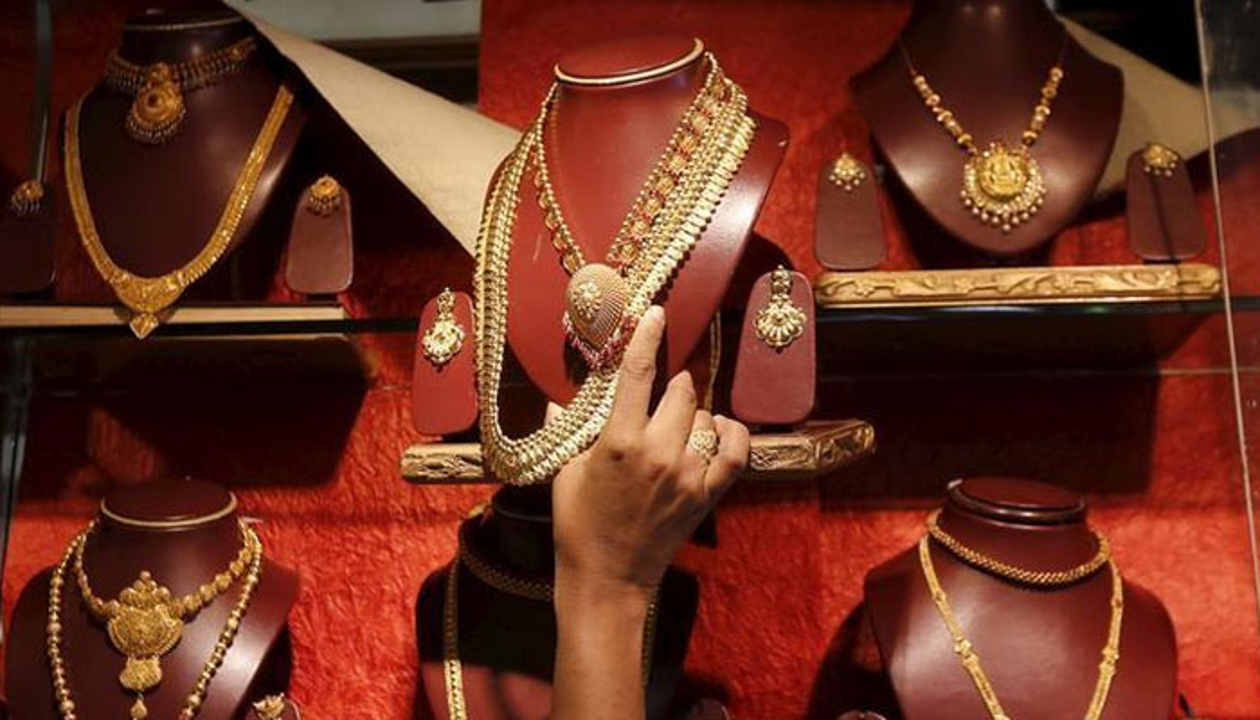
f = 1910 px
[request] What is the depth value of the jewellery set at (600,285)? Tell me briefly.
[reply] 1.105 m or so.
[request] Check which of the jewellery display bust at (605,191) and the surface at (330,537) is farther from the camera. Answer in a sentence.
[reply] The surface at (330,537) sits farther back.
[request] Check whether the distance from the camera to the surface at (132,101) exceeds 3.2 m.
[reply] no
[request] Which is farther away in this picture, the surface at (879,2) or the surface at (621,69)? Answer in a sentence.
[reply] I'd go with the surface at (879,2).
